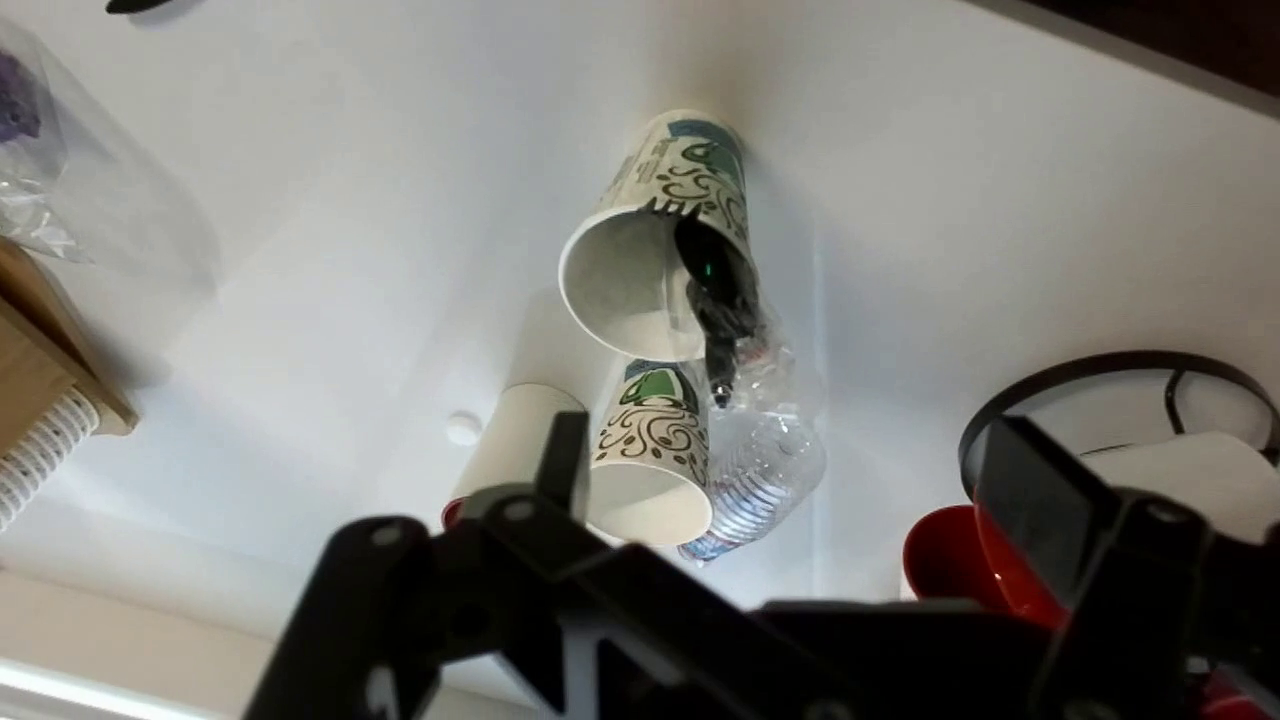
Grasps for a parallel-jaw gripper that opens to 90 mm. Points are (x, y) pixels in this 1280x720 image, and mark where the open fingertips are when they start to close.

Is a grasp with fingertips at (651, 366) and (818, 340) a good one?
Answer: Yes

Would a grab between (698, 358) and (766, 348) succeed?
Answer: No

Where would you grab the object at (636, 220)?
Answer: [[659, 373], [801, 301]]

